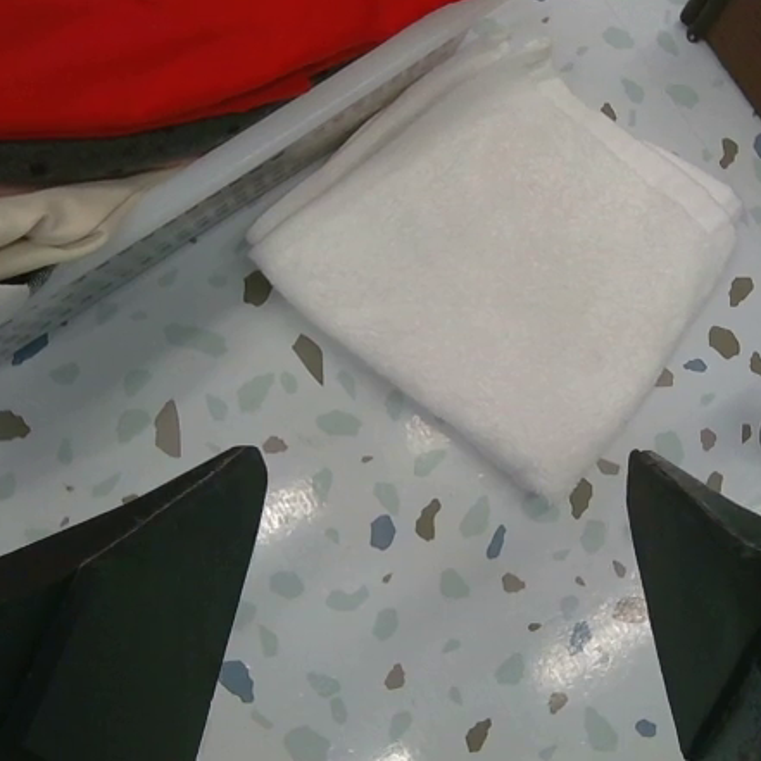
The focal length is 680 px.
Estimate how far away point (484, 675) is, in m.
0.304
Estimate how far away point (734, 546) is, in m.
0.091
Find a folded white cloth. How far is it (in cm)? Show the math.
Location: (496, 295)
Edges: (363, 129), (662, 368)
Apparent size = √((662 − 363)² + (368 − 129)²) = 383 px
Real size ≈ 18.3 cm
Depth = focal length × real size / apparent size = 680 × 18.3 / 383 = 32.5 cm
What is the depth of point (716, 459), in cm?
33.6
